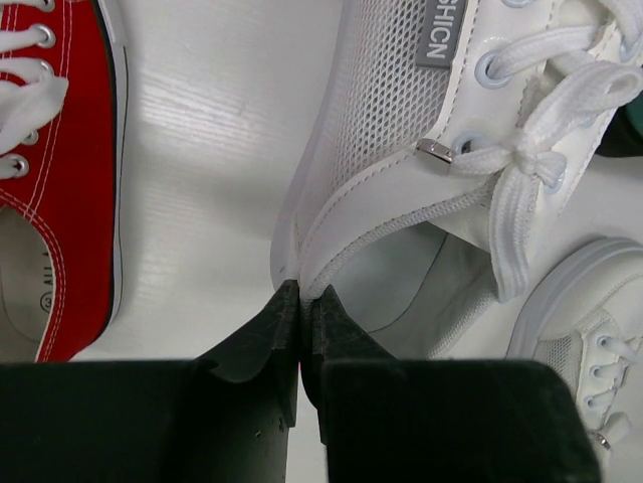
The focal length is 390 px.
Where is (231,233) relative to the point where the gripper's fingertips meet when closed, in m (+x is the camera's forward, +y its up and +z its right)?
(0.105, 0.025, -0.054)

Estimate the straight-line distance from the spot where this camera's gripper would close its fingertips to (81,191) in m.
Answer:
0.13

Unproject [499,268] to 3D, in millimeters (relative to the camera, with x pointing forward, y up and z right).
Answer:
(118, -6, 53)

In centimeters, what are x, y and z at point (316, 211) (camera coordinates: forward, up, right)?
(13.1, 1.2, -0.2)

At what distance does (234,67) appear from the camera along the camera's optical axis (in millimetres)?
235

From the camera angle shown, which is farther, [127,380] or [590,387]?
[590,387]

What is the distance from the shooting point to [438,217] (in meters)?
0.12

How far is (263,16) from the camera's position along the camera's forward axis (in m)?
0.23

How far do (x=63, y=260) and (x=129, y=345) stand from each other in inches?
3.71

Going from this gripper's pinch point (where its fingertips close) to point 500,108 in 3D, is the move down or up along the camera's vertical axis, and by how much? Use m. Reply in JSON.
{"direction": "up", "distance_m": 0.053}

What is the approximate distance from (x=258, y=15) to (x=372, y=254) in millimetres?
165

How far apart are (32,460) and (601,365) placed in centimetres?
30.6

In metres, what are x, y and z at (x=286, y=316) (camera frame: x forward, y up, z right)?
(0.107, -0.019, -0.010)

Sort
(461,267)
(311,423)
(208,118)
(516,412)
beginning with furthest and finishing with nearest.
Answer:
(311,423)
(208,118)
(461,267)
(516,412)

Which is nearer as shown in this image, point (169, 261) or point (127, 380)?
point (127, 380)

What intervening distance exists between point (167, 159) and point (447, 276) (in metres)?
0.18

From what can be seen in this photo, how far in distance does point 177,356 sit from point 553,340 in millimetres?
263

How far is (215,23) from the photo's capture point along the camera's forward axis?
0.750 ft

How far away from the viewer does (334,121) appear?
0.13 meters

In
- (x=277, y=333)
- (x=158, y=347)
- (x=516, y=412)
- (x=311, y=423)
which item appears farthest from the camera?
(x=311, y=423)

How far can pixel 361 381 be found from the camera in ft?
0.11

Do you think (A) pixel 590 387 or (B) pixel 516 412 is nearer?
(B) pixel 516 412

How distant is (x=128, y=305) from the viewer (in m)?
0.25

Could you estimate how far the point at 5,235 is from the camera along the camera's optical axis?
0.21 meters

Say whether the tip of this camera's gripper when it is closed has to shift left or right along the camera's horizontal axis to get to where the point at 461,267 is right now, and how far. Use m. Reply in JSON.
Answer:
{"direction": "right", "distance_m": 0.058}

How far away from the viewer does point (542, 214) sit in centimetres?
11.5

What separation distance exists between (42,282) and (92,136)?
91mm
